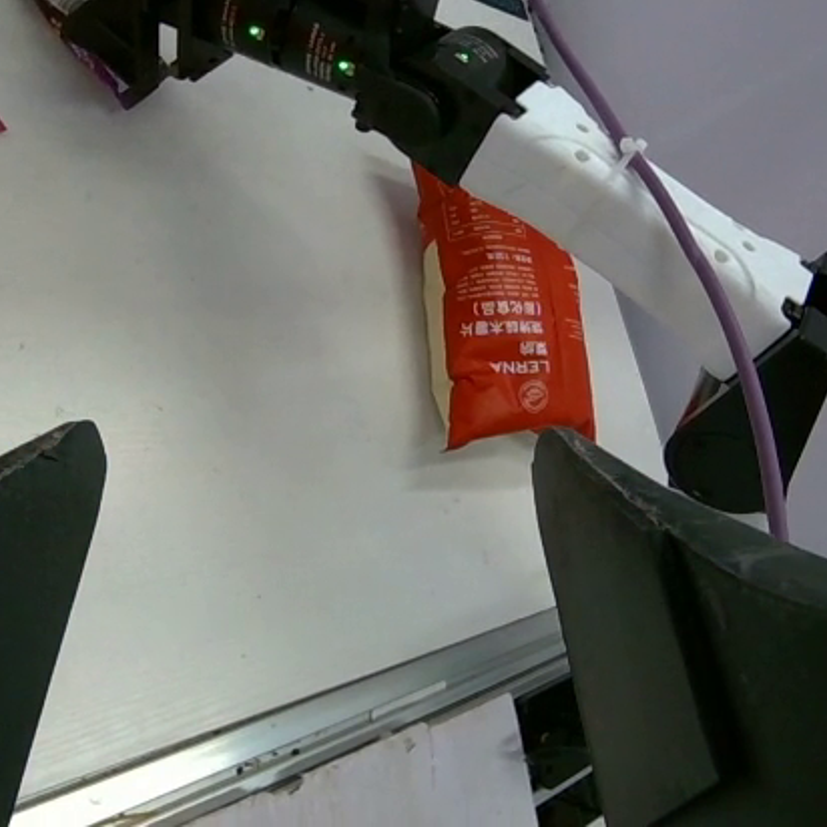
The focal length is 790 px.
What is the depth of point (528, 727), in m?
0.629
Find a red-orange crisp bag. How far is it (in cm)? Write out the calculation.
Position in the image: (502, 290)
Endpoints: (425, 309), (579, 295)
Span in the image = √((579 - 425)² + (309 - 295)²) = 155 px
Physical span ≈ 13.4 cm
Distance from the camera = focal length × physical span / span in the image = 790 × 13.4 / 155 = 68.3 cm
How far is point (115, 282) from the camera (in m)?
0.525
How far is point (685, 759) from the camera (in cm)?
8.2
